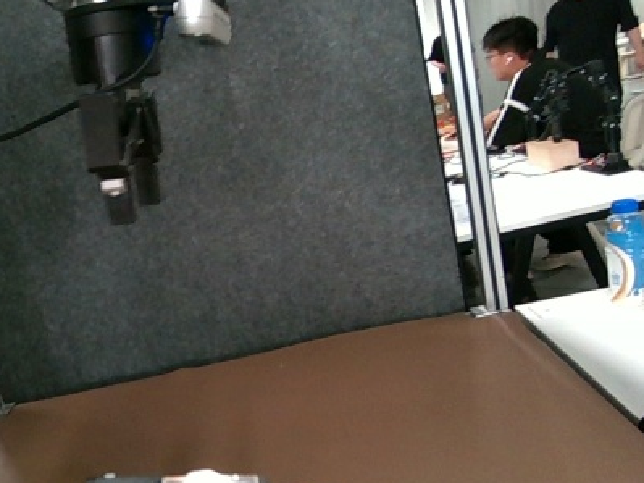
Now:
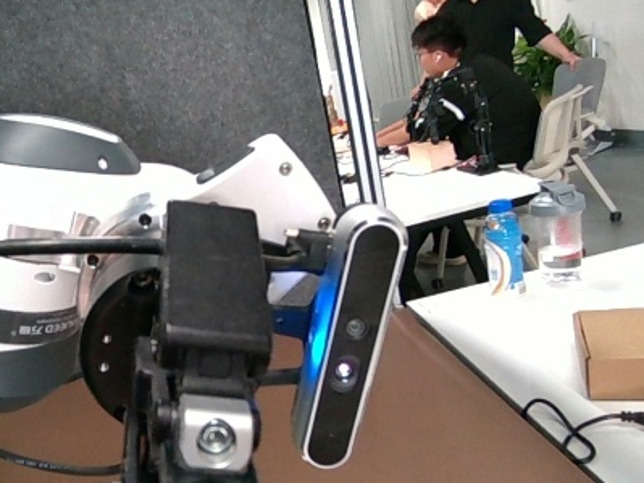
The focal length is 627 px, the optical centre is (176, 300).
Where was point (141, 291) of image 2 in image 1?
moved
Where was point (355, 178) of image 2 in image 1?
[464, 177]
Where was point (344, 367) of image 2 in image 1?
moved
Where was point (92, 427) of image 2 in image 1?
[187, 416]
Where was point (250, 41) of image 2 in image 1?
[356, 39]
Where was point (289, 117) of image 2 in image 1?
[394, 114]
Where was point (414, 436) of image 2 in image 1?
[514, 441]
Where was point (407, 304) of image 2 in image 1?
[515, 308]
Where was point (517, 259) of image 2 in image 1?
[642, 263]
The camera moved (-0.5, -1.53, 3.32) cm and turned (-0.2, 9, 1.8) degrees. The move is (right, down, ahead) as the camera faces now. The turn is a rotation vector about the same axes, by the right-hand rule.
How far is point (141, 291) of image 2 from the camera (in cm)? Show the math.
Match in image 1: it moved, so can't triangulate
Depth ~ 27.4 cm
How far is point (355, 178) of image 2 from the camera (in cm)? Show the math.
Match in image 1: (464, 177)
Lens distortion: small
With the camera's turn undone = (464, 177) rotated by (0.2, -9, -1.8) degrees = (348, 175)
Disparity in x = 348 - 355 = -7 px, too small to triangulate
Depth ~ 130.0 cm
